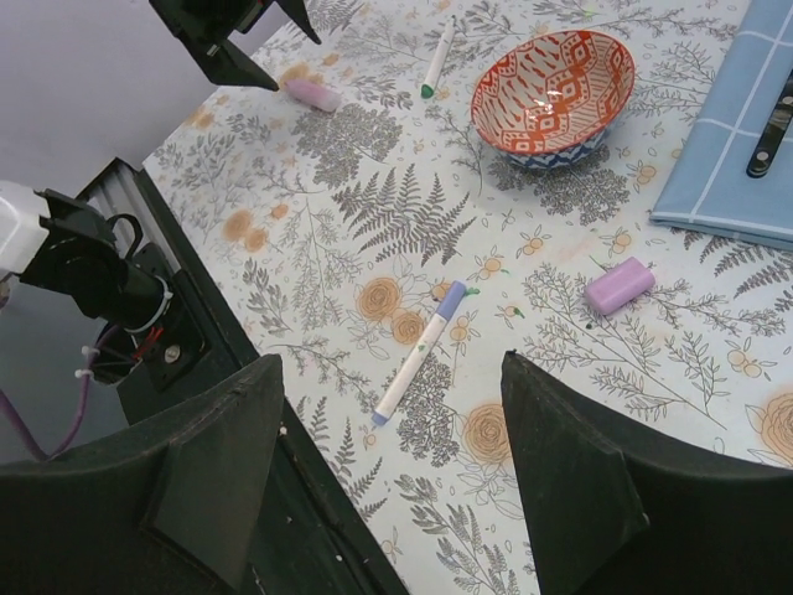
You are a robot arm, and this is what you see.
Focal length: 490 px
Question: is the lilac cap located at (628, 279) over 5 cm wide
1) No 2) Yes
Answer: 1)

Question: Whats the length of the lilac cap located at (628, 279)
1) 6.6 cm 2) 10.3 cm 3) 4.2 cm 4) 2.7 cm
Answer: 3)

Question: What's nearer the camera in this picture, the red patterned bowl located at (547, 104) or the lilac cap located at (628, 279)?
1) the red patterned bowl 2) the lilac cap
Answer: 2)

